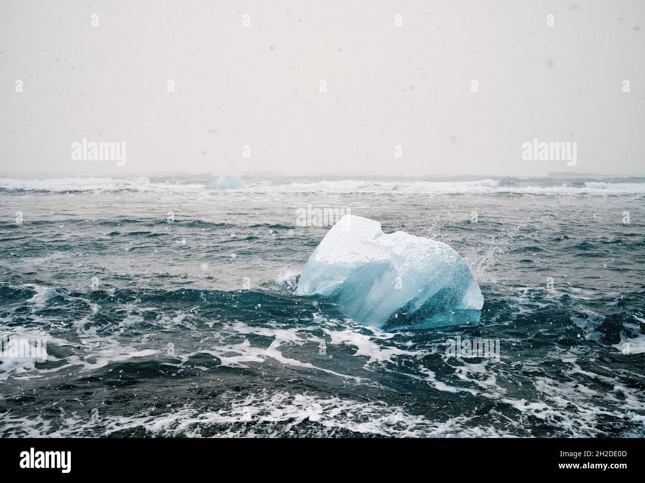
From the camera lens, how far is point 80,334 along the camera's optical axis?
23.2 feet

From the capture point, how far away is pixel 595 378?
5.52 meters

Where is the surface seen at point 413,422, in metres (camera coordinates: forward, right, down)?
(4.46, 1.04, 2.09)

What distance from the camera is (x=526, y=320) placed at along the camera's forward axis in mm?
7675

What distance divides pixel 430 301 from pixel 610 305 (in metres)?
4.25

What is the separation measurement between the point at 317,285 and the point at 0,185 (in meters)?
39.9

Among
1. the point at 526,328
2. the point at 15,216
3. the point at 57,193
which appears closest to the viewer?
the point at 526,328

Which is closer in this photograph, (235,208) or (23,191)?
(235,208)

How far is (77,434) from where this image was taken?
4083 mm

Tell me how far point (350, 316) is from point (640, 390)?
15.4 feet

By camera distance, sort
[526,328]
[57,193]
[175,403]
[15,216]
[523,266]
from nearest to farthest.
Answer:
1. [175,403]
2. [526,328]
3. [523,266]
4. [15,216]
5. [57,193]

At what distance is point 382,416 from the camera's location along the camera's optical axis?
4565 mm

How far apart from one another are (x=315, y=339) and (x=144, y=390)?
2907mm

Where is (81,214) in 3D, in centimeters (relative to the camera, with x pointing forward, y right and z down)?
(2131, -1326, -146)

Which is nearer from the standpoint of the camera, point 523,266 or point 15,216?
point 523,266

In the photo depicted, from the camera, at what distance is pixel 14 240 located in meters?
14.8

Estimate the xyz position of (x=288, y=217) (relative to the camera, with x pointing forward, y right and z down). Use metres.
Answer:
(21.33, -1.89, -1.32)

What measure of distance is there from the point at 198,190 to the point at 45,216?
49.8 feet

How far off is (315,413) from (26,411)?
3.43 metres

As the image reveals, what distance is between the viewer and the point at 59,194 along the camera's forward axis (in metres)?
30.4

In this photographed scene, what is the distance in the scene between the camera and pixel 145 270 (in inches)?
443

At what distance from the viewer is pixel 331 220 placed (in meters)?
21.8
